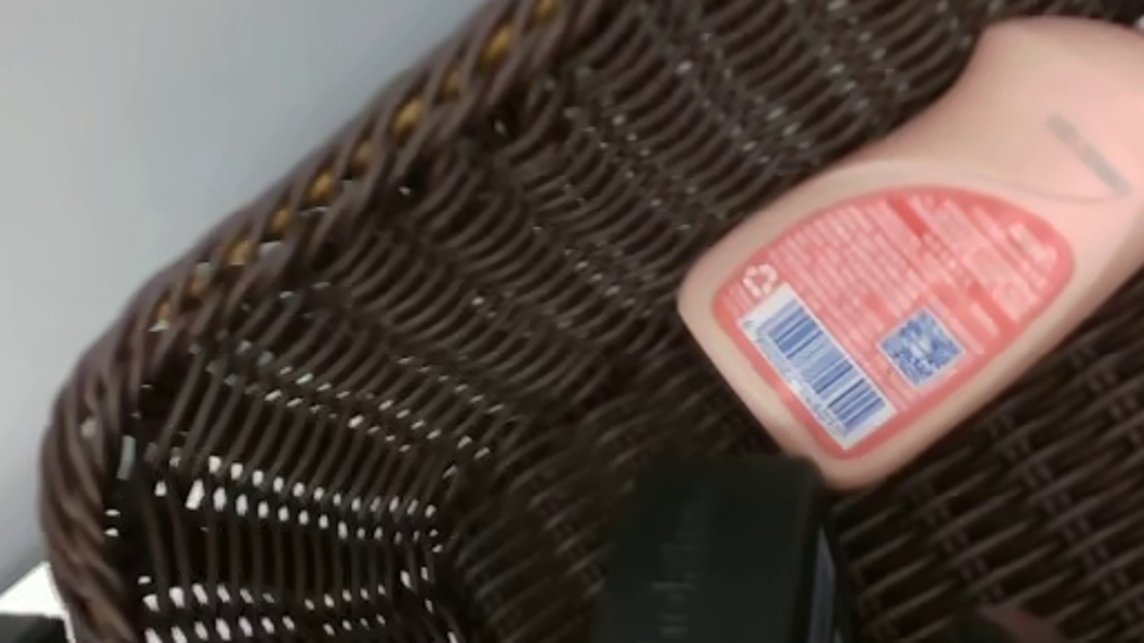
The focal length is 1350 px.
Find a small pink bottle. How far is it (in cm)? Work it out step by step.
Location: (886, 297)
Edge pixels: (900, 131), (1063, 337)
Size in the image = √((1063 − 900)² + (337 − 131)²) = 263 px
Real size ≈ 4.7 cm
Distance = focal length × real size ÷ size in the image = 1350 × 4.7 ÷ 263 = 24.1 cm
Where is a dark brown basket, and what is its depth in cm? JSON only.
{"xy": [348, 450], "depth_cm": 30.9}
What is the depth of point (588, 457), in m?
0.314
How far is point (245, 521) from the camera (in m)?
0.293
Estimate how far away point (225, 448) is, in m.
0.287
